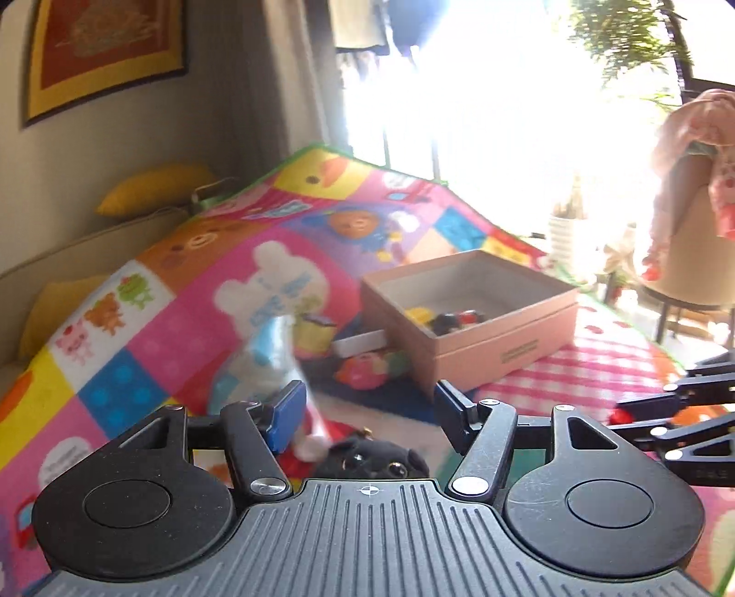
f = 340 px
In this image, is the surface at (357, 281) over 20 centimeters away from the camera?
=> yes
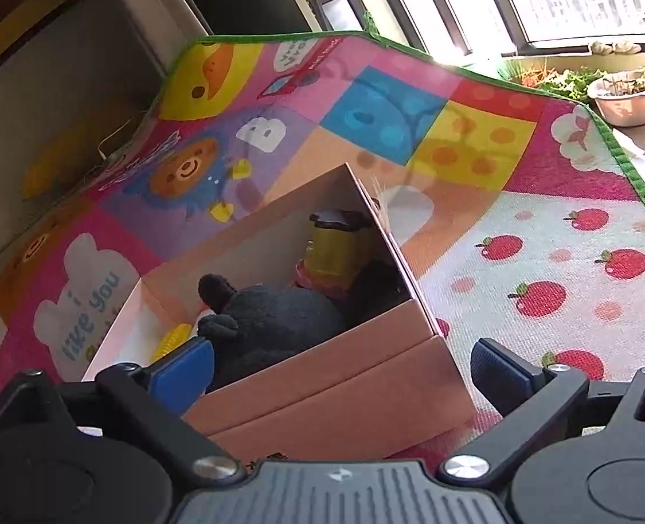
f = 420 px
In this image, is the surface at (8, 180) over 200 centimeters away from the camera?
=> no
